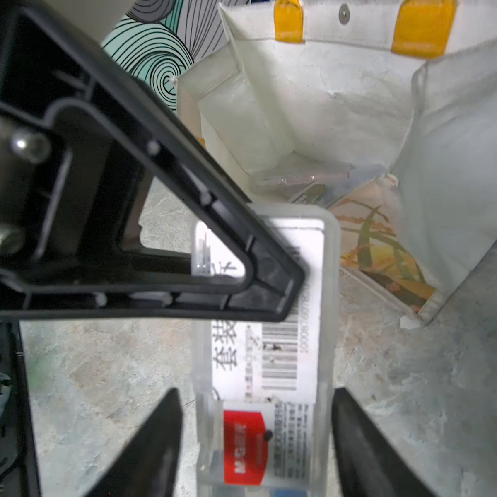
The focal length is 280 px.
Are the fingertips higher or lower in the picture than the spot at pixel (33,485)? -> The fingertips are higher in the picture.
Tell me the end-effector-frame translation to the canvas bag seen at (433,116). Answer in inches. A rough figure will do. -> Shift 4 in to the right, 3 in up and 5 in forward.
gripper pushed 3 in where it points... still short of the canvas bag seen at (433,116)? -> Yes
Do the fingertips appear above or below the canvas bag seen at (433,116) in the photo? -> The fingertips appear below the canvas bag seen at (433,116) in the photo.
